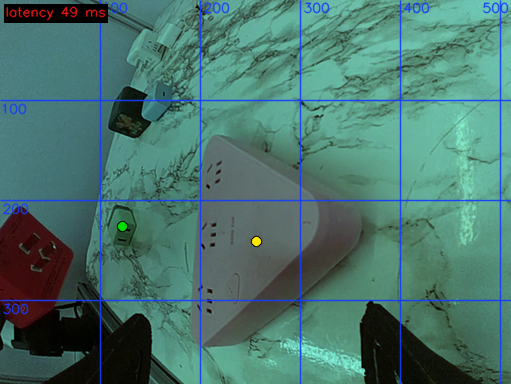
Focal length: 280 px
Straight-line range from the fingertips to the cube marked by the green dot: 12 inches.
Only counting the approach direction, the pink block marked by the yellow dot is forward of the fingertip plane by 2 inches.
